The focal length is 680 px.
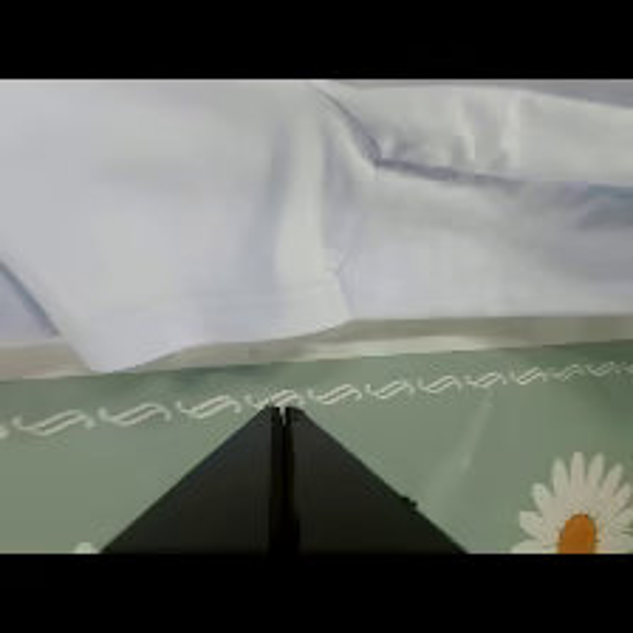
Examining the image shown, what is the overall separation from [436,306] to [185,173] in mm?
159

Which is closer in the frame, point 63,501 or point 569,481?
point 63,501

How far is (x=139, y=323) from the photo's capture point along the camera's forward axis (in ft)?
0.98

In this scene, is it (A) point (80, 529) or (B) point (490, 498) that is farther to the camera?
(B) point (490, 498)

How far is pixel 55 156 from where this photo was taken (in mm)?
278

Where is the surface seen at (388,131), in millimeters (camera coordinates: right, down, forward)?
(48, -101, 351)

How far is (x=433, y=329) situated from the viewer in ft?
1.25

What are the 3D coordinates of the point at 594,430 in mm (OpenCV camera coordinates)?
(198, 68, 448)

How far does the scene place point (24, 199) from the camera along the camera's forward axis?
0.27 m

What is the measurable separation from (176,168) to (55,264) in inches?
2.67

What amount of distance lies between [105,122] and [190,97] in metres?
0.04

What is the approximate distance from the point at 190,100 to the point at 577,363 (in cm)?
29.3

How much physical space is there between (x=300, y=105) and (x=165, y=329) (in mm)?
126

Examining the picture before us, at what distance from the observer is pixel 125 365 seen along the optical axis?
297mm

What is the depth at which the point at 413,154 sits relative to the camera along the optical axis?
0.36m

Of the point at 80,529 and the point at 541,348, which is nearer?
the point at 80,529

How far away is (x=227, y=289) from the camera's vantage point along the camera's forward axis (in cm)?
32.0

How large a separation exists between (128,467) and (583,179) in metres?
0.31

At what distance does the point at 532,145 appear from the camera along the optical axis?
0.40m

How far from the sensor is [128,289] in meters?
0.30

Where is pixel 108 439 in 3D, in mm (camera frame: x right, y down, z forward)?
(-82, 49, 299)
